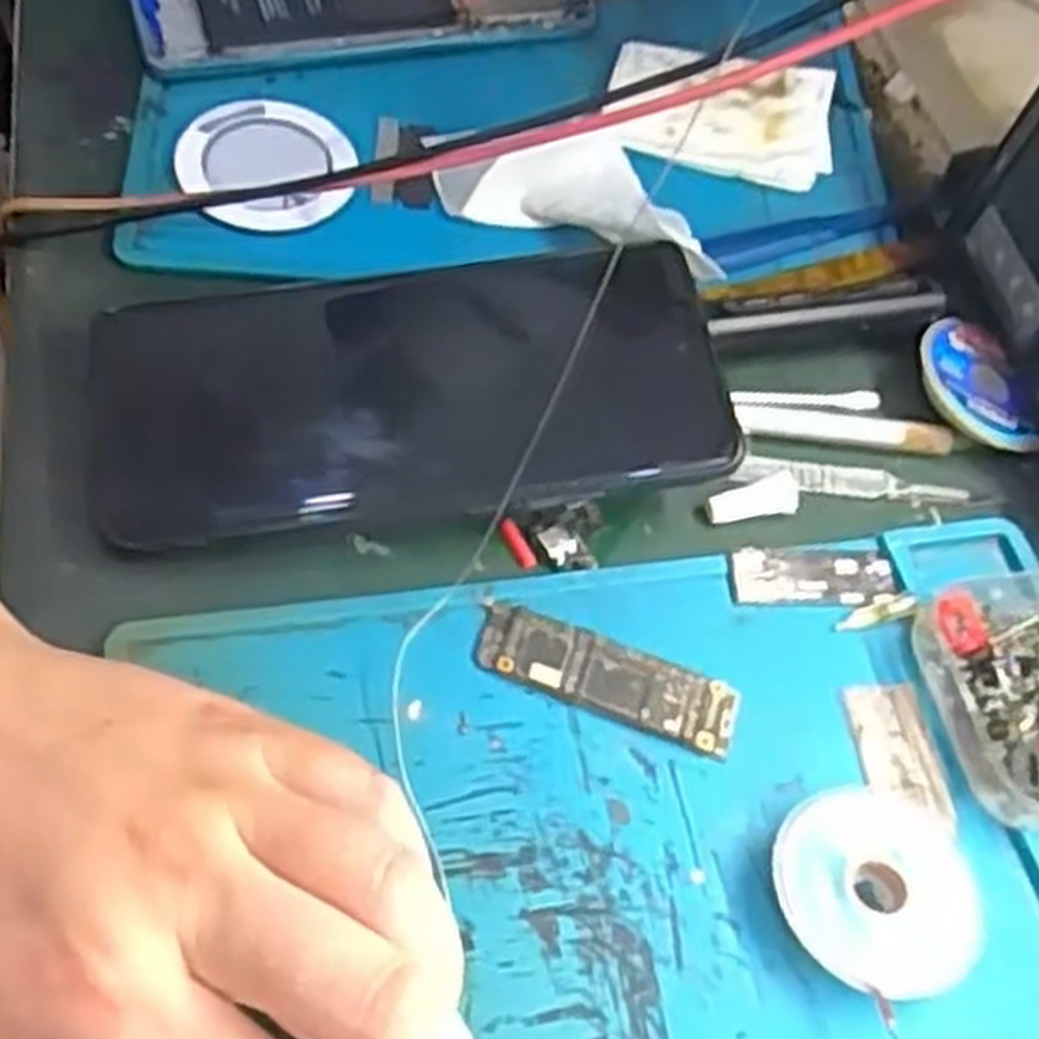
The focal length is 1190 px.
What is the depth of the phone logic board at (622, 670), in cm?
29.5
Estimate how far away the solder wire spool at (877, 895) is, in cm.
26.8
